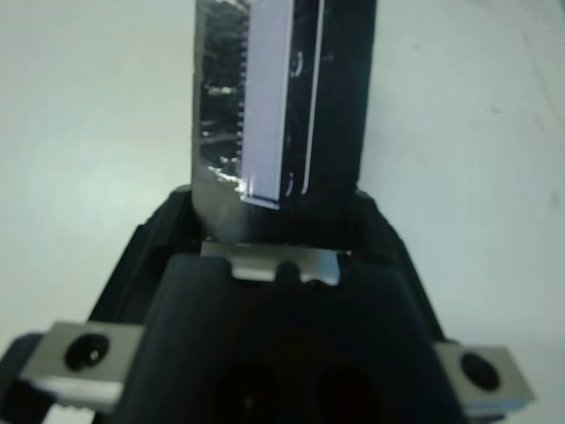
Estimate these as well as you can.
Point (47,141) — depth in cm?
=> 11.2 cm, roughly.
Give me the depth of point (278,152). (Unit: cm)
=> About 8.7 cm.
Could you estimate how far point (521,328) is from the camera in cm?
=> Depth: 12.4 cm.
